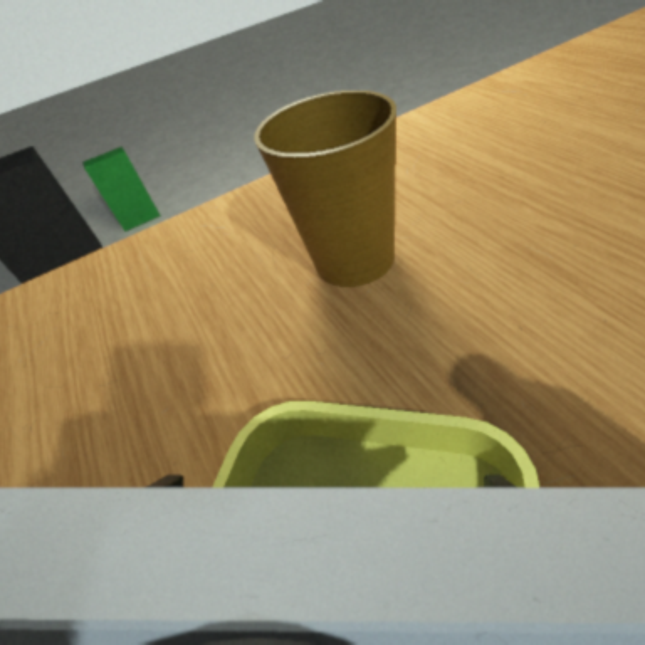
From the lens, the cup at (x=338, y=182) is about twenty-seven centimetres away.
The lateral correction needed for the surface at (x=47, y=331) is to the left.
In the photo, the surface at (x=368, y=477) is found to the right of the gripper.
